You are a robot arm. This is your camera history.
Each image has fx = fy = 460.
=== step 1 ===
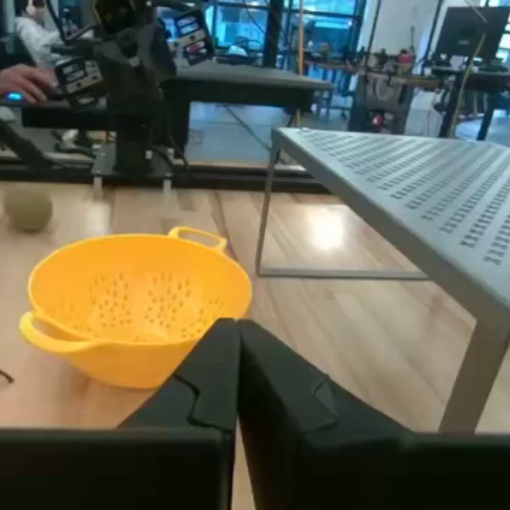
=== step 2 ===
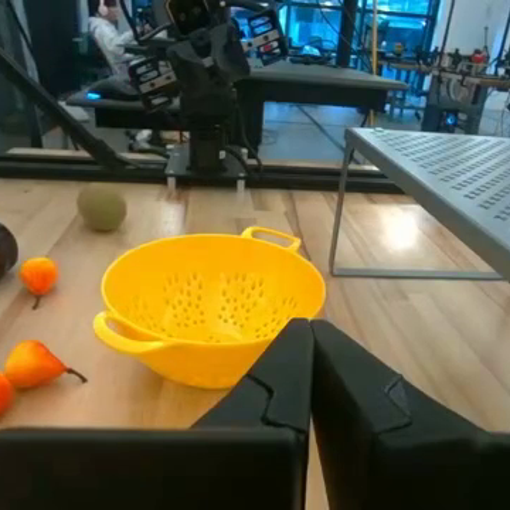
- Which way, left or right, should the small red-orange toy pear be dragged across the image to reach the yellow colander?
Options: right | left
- right
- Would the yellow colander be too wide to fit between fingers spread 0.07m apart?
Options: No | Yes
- Yes
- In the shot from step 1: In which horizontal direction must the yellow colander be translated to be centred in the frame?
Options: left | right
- right
